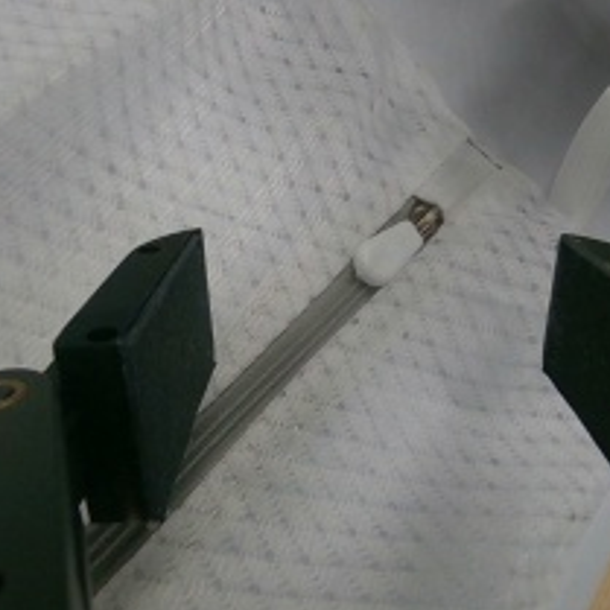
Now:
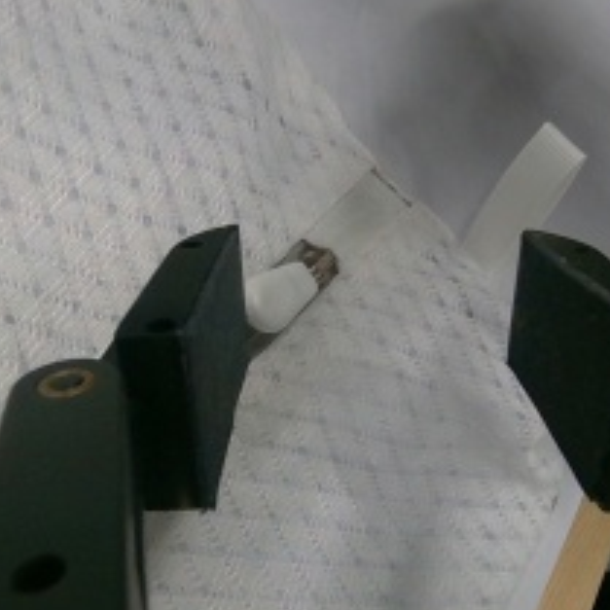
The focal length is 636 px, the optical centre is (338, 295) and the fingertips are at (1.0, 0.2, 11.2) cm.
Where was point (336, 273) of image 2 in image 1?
[441, 223]
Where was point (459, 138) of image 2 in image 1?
[546, 108]
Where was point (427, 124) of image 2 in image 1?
[516, 97]
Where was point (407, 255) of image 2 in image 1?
[500, 207]
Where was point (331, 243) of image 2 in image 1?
[437, 198]
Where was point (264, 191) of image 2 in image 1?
[379, 157]
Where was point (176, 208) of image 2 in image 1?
[313, 173]
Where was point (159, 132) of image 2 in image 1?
[297, 116]
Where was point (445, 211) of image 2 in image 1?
[532, 170]
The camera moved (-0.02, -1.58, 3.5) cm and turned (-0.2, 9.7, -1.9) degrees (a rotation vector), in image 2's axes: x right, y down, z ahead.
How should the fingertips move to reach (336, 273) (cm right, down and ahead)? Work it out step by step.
In image 1: (441, 223)
Lens distortion: small
Without the rotation = (441, 223) rotated by (0.2, -9.7, 1.9) degrees = (335, 223)
Disparity in y = 223 - 273 = -50 px
Pixels from centre = 223 - 295 = -72 px
Depth = (focal length * move down - pixels from centre * move ahead) / disparity = (636 * (-1.58) - (-72) * 3.5) / (-50) = (-1004.88 - (-252)) / (-50) = -752.88 / (-50) = 15.1 cm
Right of the camera = (x - centre x) * depth / focal length = (336 - 338) * 15.1 / 636 = 0.0 cm
Down from the camera = (y - centre y) * depth / focal length = (273 - 295) * 15.1 / 636 = -0.5 cm
Offset = (right, down, depth) - fingertips = (0.0, -0.5, 15.1) - (1.0, 0.2, 11.2) = (-1.0, -0.7, 3.9) cm
Between the fingers? no
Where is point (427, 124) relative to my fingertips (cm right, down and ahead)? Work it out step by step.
In image 1: (516, 97)
Lens distortion: small
Without the rotation = (516, 97) rotated by (0.2, -9.7, 1.9) degrees = (410, 105)
Disparity in y = 105 - 124 = -19 px
Pixels from centre = 105 - 295 = -190 px
Depth = (focal length * move down - pixels from centre * move ahead) / disparity = (636 * (-1.58) - (-190) * 3.5) / (-19) = (-1004.88 - (-665)) / (-19) = -339.88 / (-19) = 17.9 cm
Right of the camera = (x - centre x) * depth / focal length = (427 - 338) * 17.9 / 636 = 2.5 cm
Down from the camera = (y - centre y) * depth / focal length = (124 - 295) * 17.9 / 636 = -4.8 cm
Offset = (right, down, depth) - fingertips = (2.5, -4.8, 17.9) - (1.0, 0.2, 11.2) = (1.5, -5.0, 6.7) cm
Between the fingers? no
